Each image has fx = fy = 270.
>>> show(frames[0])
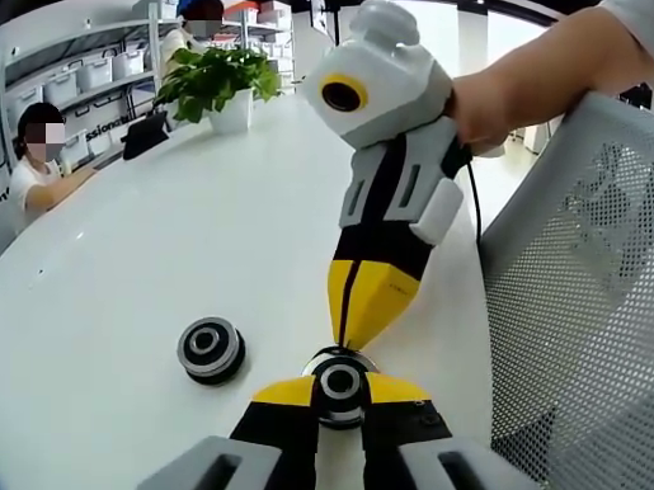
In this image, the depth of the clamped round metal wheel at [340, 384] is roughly 121 millimetres.
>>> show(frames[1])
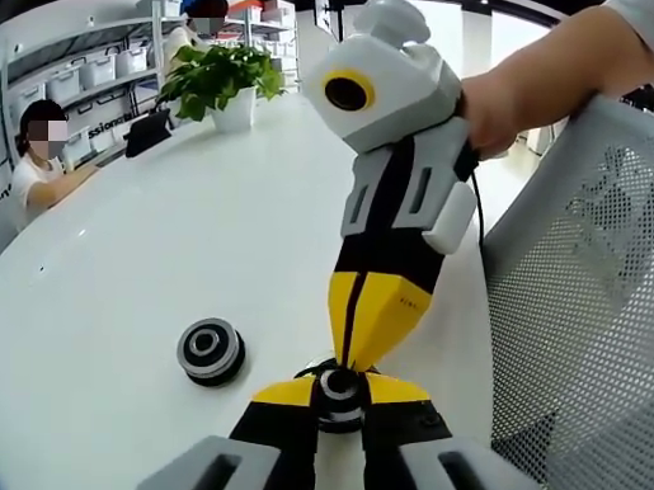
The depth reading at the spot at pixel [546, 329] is 133 millimetres.
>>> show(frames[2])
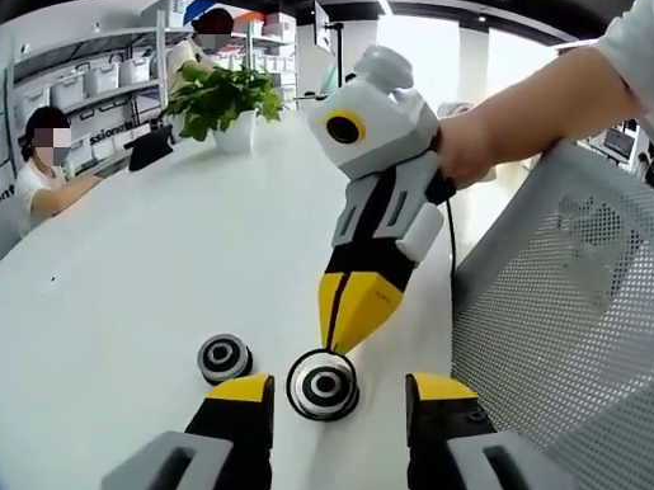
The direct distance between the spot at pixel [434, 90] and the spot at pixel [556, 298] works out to 5333 millimetres.
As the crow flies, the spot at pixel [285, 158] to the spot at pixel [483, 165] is 548 millimetres.
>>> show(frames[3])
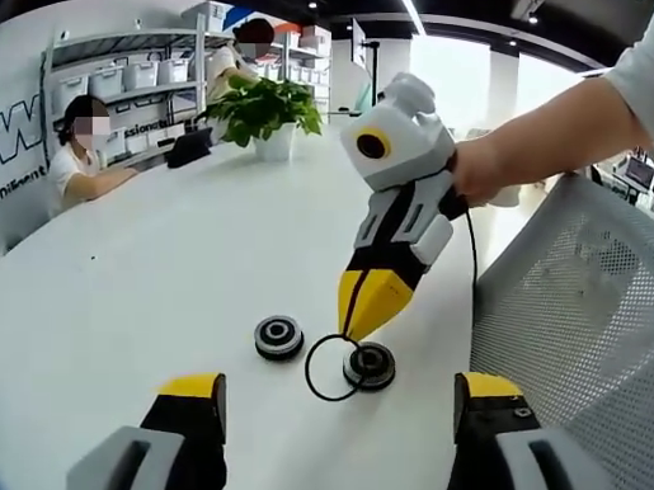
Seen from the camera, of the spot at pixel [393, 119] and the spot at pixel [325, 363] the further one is the spot at pixel [325, 363].
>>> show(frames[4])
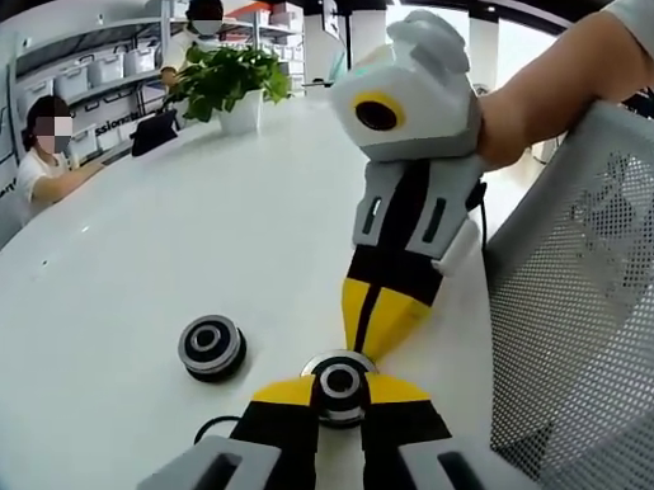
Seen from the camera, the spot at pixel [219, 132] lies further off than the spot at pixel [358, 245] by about 643 millimetres.
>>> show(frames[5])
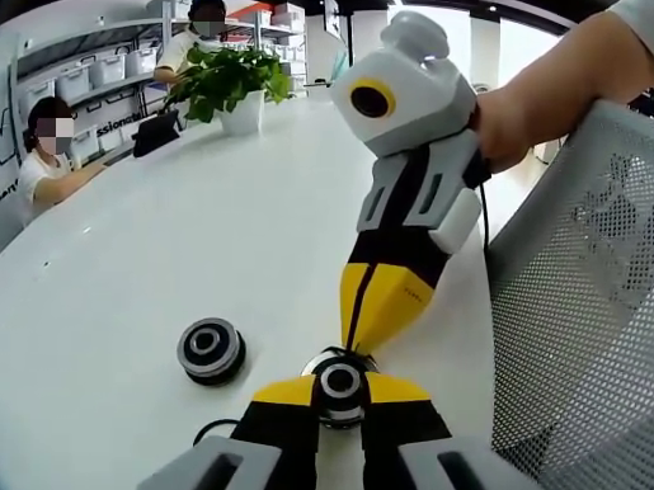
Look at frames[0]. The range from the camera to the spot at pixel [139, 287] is 212 millimetres.
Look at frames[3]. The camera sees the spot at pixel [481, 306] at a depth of 284 millimetres.
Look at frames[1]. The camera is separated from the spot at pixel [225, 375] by 134 millimetres.
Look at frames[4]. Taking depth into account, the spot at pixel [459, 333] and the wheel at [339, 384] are 89 millimetres apart.
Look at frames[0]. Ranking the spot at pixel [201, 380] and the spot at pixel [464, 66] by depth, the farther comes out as the spot at pixel [464, 66].
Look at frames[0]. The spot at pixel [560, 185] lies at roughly 156 millimetres from the camera.
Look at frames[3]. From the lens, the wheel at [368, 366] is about 191 millimetres away.
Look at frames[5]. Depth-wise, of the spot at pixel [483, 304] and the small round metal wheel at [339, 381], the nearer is the small round metal wheel at [339, 381].
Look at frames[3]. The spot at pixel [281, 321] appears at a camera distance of 235 millimetres.
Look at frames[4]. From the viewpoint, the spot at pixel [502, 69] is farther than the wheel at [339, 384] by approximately 3269 millimetres.
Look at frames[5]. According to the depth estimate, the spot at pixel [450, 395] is 122 millimetres from the camera.
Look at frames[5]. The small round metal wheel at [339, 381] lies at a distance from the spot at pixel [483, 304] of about 124 millimetres.
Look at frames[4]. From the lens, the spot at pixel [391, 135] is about 137 millimetres away.
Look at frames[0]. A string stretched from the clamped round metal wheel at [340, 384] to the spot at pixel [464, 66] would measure 5524 millimetres.
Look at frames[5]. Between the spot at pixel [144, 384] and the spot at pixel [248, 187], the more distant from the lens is the spot at pixel [248, 187].
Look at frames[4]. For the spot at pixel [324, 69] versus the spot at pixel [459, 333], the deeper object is the spot at pixel [324, 69].
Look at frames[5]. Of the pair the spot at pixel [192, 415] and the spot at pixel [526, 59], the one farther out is the spot at pixel [526, 59].
